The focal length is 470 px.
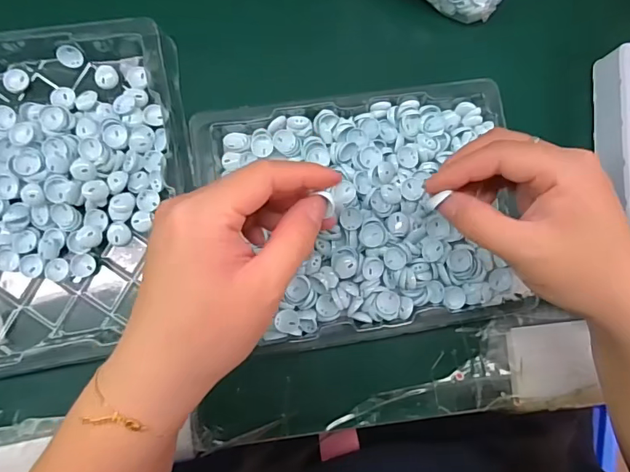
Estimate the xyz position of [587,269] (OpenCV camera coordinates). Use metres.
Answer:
(0.135, 0.016, 0.216)

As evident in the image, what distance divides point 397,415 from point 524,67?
0.314 m

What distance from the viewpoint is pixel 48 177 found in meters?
0.330

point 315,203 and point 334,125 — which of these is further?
point 334,125

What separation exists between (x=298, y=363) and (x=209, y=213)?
17.0 centimetres

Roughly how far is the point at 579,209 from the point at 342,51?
303 millimetres

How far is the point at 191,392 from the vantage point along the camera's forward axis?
0.693ft

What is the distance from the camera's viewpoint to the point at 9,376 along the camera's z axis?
1.133 ft

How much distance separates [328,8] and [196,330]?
0.341 metres

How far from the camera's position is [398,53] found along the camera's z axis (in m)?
0.442

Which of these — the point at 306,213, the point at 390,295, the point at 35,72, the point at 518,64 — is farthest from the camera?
the point at 518,64

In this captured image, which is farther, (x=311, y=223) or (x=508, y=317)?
(x=508, y=317)

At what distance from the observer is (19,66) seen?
355mm

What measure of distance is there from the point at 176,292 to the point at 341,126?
17.0 cm

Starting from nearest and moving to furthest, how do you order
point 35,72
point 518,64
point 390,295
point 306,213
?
point 306,213
point 390,295
point 35,72
point 518,64

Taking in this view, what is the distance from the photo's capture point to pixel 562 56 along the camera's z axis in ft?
1.232

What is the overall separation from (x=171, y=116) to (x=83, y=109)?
0.187 ft

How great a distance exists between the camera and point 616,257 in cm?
21.6

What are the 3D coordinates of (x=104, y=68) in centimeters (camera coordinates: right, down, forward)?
(-14.7, -12.0, 35.3)

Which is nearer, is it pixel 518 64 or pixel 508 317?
pixel 508 317

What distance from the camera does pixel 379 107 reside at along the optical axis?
13.06 inches

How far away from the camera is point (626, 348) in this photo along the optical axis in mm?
227

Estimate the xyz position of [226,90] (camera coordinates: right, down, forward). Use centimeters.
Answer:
(-8.0, -13.7, 44.9)
